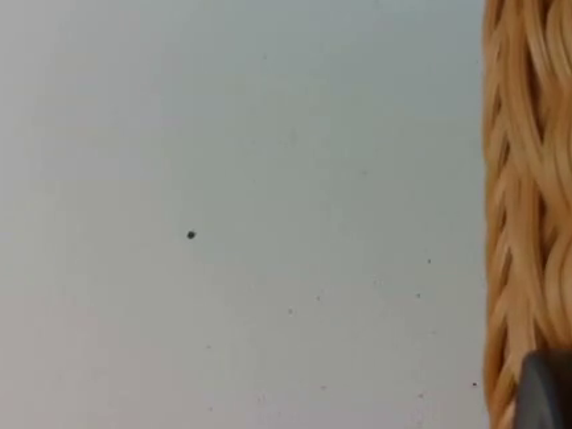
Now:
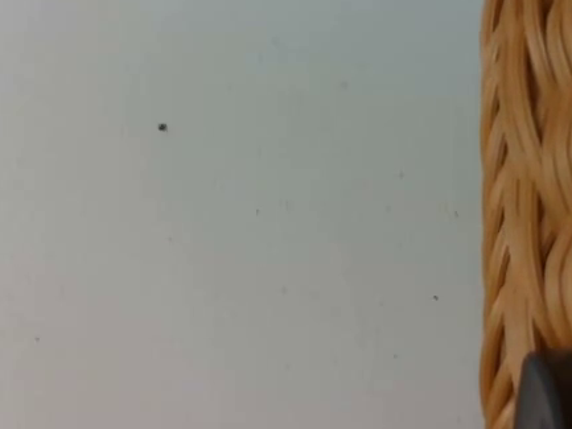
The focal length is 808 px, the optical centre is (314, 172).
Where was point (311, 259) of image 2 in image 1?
[355, 344]
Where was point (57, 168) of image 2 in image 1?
[103, 273]
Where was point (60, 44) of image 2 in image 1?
[99, 149]
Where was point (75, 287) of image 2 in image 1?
[127, 391]
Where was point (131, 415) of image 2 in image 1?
out of view
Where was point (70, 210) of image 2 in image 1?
[118, 314]
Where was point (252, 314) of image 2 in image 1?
[301, 405]
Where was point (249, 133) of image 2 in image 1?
[287, 221]
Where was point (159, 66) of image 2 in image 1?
[196, 162]
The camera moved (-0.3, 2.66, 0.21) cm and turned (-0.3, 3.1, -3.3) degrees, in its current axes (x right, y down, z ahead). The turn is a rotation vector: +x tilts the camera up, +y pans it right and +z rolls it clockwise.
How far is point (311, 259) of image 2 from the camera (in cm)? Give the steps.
Match in image 1: (355, 344)
Lens distortion: small
With the camera's turn undone = (355, 344) rotated by (0.3, -3.1, 3.3) degrees = (301, 340)
Parallax in y = 340 - 259 = 81 px
Pixels from centre = 340 - 172 = 168 px
Depth = (focal length * move down - pixels from centre * move ahead) / parallax = (808 * 2.66 - 168 * 0.21) / 81 = (2149.28 - 35.28) / 81 = 2114 / 81 = 26.1 cm
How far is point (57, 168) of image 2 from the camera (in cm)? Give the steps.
Match in image 1: (103, 273)
Lens distortion: small
With the camera's turn undone = (103, 273) rotated by (0.3, -3.1, 3.3) degrees = (50, 257)
Parallax in y = 257 - 168 = 89 px
Pixels from centre = 257 - 172 = 85 px
Depth = (focal length * move down - pixels from centre * move ahead) / parallax = (808 * 2.66 - 85 * 0.21) / 89 = (2149.28 - 17.85) / 89 = 2131.43 / 89 = 23.9 cm
